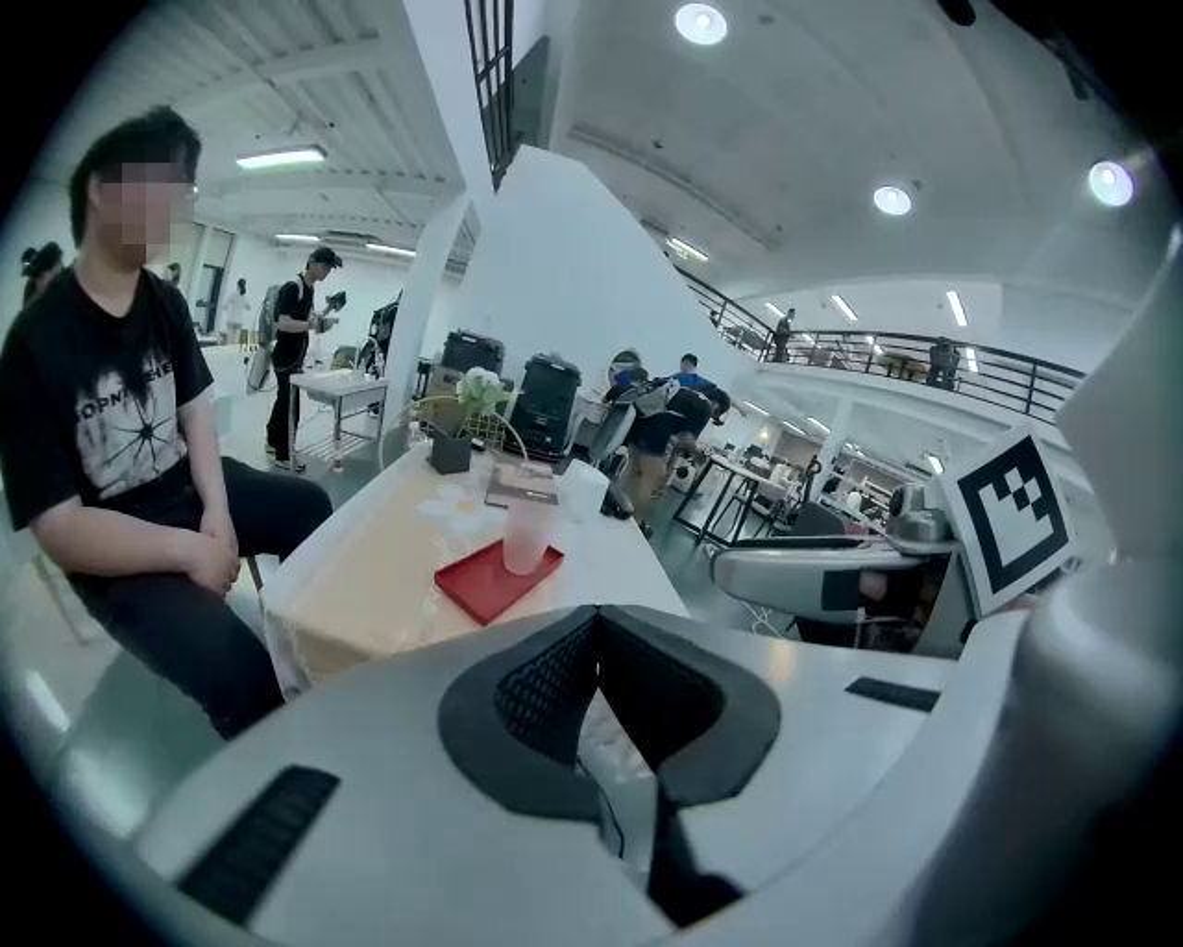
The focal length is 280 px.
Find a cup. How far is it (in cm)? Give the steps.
Location: (527, 524)
Edge pixels: (521, 575), (532, 501)
Apparent size = sqrt((532 - 521)^2 + (575 - 501)^2) = 75 px
Actual size ≈ 11.7 cm
Distance = focal length * actual size / apparent size = 280 * 11.7 / 75 = 43.7 cm
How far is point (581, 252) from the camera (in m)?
2.862
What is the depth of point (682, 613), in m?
0.442
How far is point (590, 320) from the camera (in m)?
3.225
